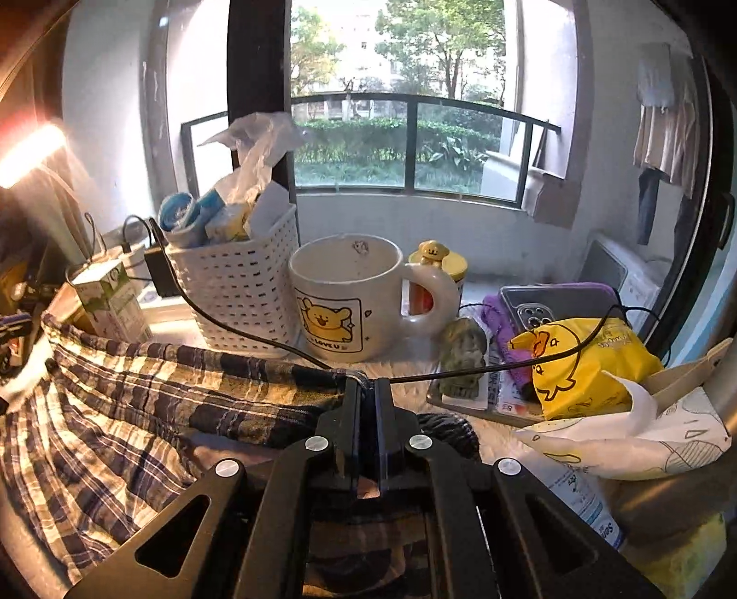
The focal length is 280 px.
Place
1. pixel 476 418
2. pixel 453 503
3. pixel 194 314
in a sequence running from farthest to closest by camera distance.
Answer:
pixel 194 314
pixel 476 418
pixel 453 503

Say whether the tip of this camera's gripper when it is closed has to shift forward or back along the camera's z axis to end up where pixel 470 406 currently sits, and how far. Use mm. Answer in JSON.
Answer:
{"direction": "forward", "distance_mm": 64}

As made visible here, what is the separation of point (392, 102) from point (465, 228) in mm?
901

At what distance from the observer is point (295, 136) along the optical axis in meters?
0.234

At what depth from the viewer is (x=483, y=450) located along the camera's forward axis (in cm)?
17.0

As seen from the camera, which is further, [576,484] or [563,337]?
[563,337]

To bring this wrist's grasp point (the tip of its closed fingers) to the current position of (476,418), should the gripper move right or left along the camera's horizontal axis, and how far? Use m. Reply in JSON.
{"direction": "right", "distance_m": 0.082}

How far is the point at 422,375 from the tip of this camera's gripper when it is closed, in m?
0.112

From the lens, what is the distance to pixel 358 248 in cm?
27.2

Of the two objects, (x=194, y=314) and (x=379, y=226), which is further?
(x=379, y=226)

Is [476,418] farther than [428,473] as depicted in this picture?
Yes

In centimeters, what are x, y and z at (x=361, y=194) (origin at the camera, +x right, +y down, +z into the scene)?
(-2.2, -73.4, 160.6)

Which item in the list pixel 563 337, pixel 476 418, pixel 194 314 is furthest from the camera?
pixel 194 314

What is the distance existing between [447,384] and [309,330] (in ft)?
0.392

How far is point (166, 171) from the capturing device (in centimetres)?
137.9

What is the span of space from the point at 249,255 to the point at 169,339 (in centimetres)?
17.8

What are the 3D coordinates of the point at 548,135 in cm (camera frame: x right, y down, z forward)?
(122.8, -120.8, 131.2)

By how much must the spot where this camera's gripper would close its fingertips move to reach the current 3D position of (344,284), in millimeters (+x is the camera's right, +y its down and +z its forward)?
(-16, -60, 78)

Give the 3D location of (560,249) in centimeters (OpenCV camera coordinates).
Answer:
(131.1, -44.5, 153.9)

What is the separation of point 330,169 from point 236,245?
67.52 inches

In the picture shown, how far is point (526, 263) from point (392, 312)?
180.8 centimetres

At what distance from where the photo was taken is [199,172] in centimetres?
156.1

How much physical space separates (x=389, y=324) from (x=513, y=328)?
11.8cm

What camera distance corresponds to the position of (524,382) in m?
0.191

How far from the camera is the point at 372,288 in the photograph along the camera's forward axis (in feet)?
0.692

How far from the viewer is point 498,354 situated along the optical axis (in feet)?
0.746

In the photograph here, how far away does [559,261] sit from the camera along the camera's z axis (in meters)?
1.588
